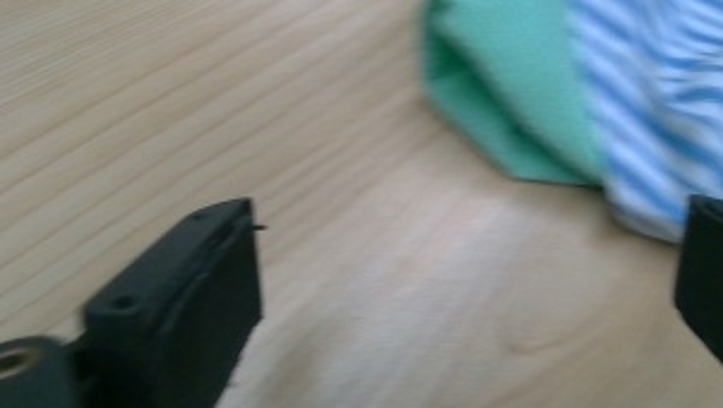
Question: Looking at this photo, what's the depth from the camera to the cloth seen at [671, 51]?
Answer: About 15.3 centimeters.

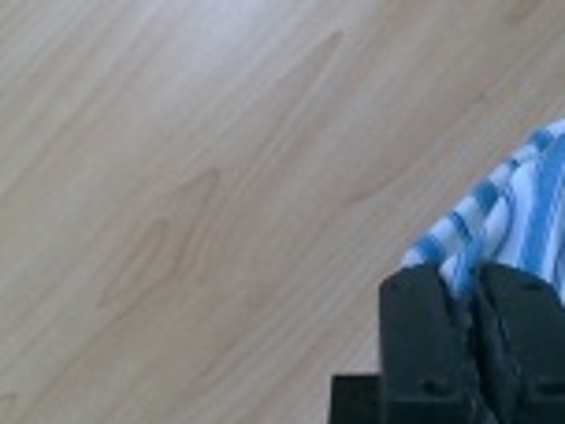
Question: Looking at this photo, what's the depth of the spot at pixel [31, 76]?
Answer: About 33.1 centimeters.

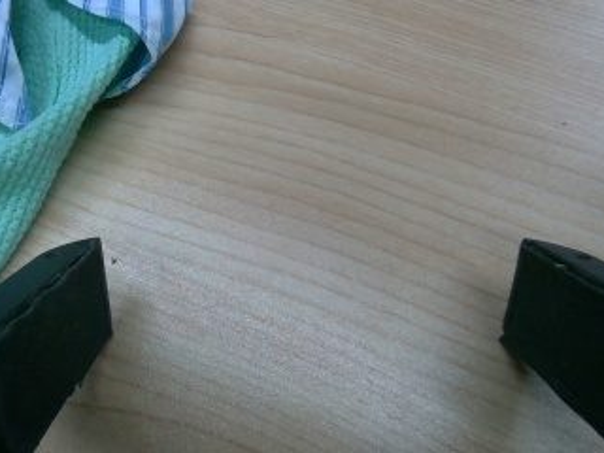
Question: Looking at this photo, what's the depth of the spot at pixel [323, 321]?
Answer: About 9.4 centimeters.

